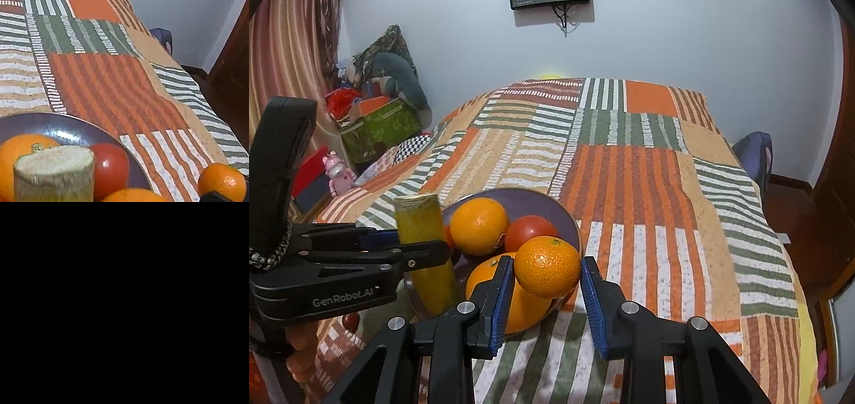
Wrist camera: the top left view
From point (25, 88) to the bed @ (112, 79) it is 135 millimeters.
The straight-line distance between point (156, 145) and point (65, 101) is 122 millimeters.
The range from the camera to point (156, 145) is 273 millimeters.
